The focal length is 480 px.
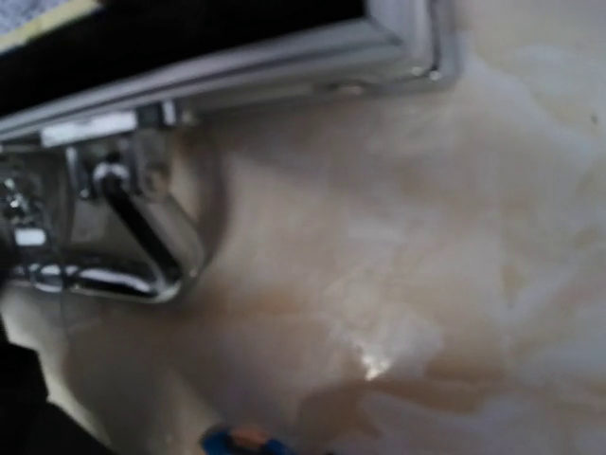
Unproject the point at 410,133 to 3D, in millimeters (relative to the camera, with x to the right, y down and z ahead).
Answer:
(20, -17, 83)

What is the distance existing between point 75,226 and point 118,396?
2.02 inches

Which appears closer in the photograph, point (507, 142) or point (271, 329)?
point (507, 142)

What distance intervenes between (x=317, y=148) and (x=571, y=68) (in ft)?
0.155

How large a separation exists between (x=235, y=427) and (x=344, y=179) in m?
0.066

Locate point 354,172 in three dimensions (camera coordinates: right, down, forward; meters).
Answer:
(0.010, -0.010, 0.089)

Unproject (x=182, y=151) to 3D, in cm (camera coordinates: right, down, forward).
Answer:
(-2.7, -1.8, 10.9)

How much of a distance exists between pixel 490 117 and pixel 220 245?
6.2cm

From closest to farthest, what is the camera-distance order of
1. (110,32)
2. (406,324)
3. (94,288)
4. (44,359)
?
(110,32) < (406,324) < (94,288) < (44,359)

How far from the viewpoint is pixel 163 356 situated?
12.0 centimetres

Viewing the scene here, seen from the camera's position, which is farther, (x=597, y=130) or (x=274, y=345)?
(x=274, y=345)

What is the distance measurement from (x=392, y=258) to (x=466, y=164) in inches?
0.85

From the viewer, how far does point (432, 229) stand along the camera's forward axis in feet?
0.273

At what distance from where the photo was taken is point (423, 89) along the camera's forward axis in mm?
79

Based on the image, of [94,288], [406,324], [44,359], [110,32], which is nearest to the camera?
[110,32]

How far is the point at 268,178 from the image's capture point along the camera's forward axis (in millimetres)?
98

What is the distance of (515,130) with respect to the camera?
0.243 feet

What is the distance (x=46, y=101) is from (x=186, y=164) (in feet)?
0.116

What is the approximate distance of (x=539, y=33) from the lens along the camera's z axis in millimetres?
70

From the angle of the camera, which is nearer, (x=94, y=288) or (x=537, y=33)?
(x=537, y=33)

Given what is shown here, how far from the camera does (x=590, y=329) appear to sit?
2.82 inches

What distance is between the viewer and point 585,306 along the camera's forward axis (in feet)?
0.235

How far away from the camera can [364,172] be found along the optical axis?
0.088 meters
